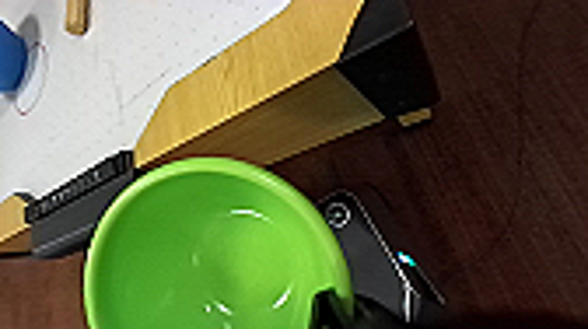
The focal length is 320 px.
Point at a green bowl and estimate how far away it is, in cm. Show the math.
Pixel: (211, 253)
Opposite edges: (92, 243), (337, 243)
Span in pixels = 337 − 92 = 245 px
True span ≈ 12.3 cm
Depth = focal length × true span ÷ span in pixels = 320 × 12.3 ÷ 245 = 16.1 cm
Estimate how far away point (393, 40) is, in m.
0.19
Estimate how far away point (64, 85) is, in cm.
46.4
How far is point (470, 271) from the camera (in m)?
0.82
